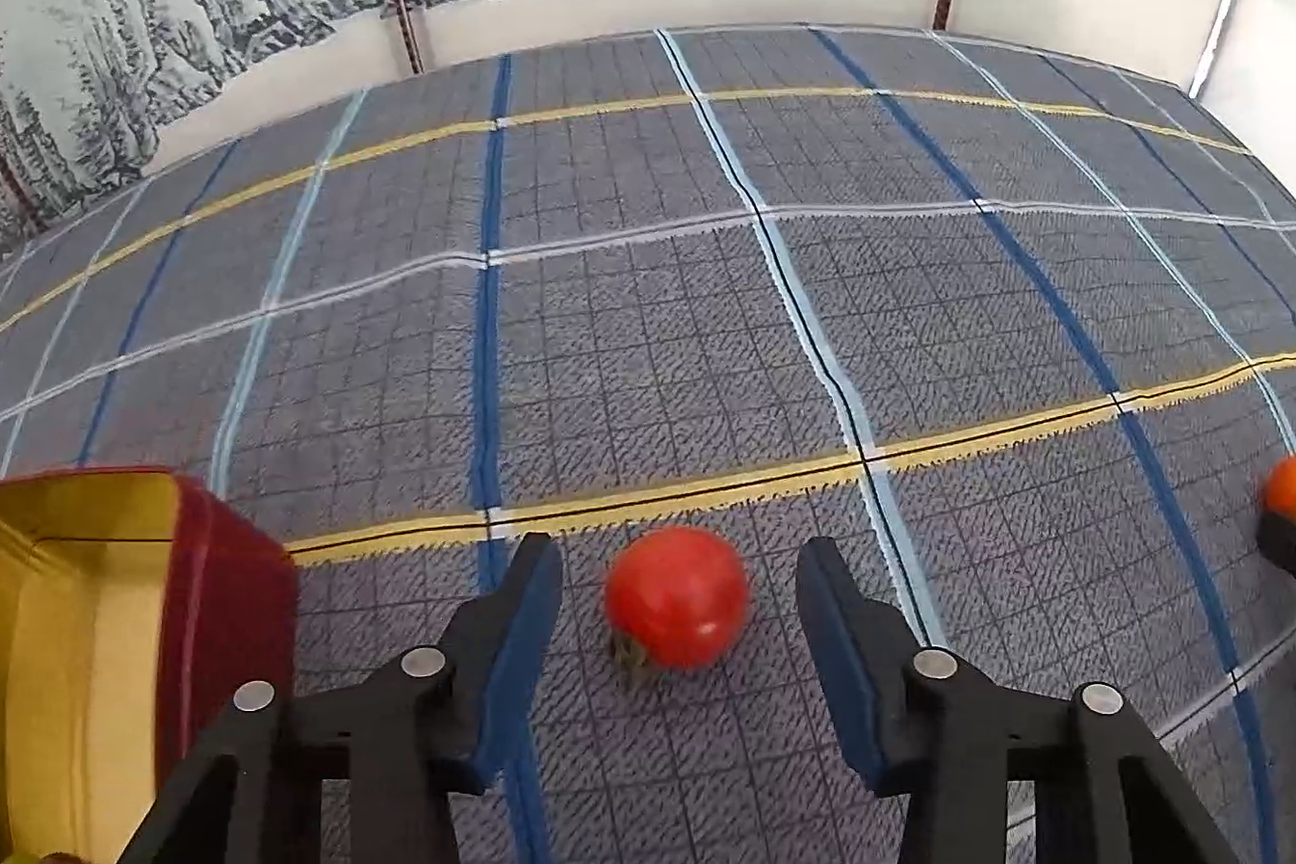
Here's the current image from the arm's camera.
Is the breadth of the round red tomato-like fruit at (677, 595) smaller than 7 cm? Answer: yes
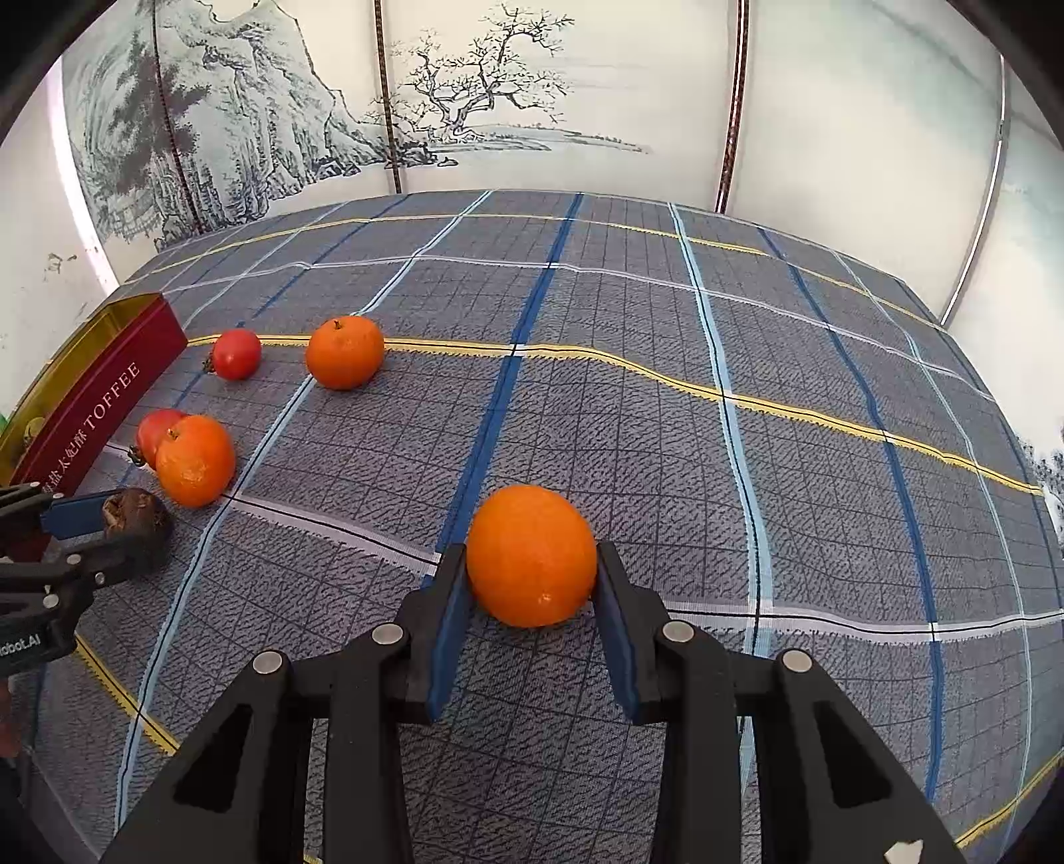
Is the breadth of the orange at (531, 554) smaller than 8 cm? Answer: yes
